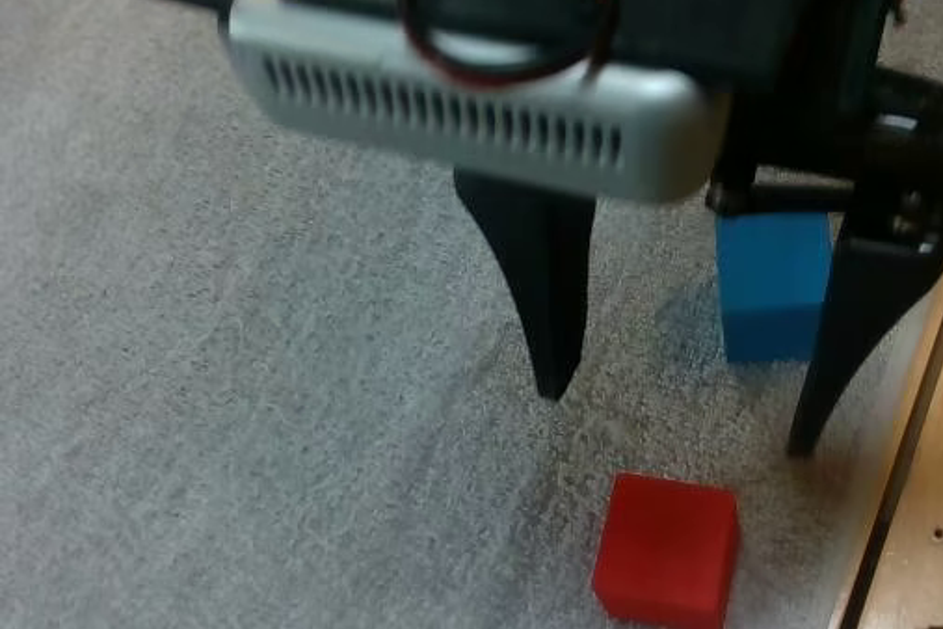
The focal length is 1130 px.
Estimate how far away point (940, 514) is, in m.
0.386
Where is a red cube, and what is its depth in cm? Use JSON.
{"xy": [668, 553], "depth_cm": 35.2}
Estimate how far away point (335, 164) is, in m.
0.485
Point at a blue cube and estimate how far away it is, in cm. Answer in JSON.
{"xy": [772, 283], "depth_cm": 38.6}
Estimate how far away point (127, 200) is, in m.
0.493
